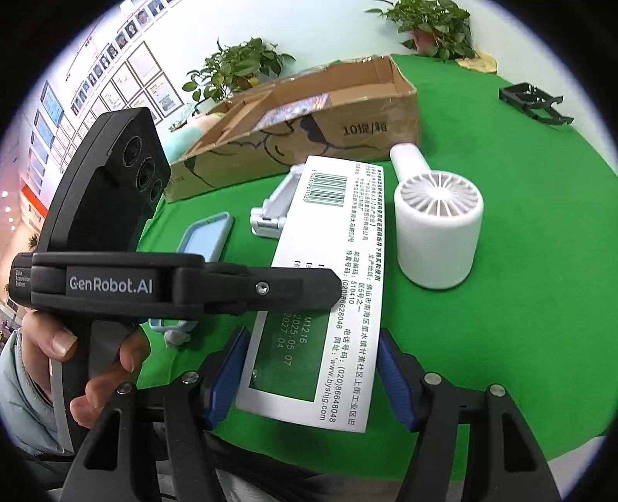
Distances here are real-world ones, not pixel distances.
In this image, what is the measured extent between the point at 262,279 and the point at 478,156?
277 mm

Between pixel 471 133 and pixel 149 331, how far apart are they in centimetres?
48.2

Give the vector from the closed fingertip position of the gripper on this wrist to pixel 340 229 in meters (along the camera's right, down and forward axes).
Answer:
(0.016, -0.059, 0.008)

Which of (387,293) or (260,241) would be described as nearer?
(387,293)

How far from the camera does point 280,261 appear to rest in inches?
5.11

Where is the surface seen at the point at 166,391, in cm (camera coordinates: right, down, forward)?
(-5.1, 4.4, 6.3)

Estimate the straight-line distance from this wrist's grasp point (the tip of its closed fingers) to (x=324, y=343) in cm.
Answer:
2.2

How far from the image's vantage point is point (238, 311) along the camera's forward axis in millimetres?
91

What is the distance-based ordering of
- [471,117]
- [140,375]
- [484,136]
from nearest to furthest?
[140,375] → [484,136] → [471,117]

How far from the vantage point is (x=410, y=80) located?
1.392ft

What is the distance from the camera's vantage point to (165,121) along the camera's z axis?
4.059ft

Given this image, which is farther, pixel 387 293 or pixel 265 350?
pixel 387 293

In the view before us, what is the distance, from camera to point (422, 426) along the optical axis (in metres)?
0.060

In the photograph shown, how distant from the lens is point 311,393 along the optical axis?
9.7 cm

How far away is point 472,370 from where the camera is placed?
10.9cm

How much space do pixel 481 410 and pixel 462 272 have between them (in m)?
0.096

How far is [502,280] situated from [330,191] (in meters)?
0.141

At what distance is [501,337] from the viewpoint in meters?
0.111

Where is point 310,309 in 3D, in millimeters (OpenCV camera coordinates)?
(0, 21, 116)

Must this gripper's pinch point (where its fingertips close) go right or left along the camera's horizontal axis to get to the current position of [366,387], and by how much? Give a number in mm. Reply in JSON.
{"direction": "right", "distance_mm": 25}

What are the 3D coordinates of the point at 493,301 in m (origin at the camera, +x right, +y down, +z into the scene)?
(0.125, 0.024, 0.126)

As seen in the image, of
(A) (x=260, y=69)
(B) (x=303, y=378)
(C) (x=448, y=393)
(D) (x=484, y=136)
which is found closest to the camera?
(C) (x=448, y=393)

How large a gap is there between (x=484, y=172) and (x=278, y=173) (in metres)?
0.247

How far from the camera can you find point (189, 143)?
0.324 meters

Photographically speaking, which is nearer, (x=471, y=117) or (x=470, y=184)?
(x=470, y=184)

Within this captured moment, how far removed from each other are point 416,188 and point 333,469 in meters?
0.174

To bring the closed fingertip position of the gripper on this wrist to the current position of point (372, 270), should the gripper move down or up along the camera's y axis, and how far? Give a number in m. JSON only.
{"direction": "up", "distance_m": 0.034}
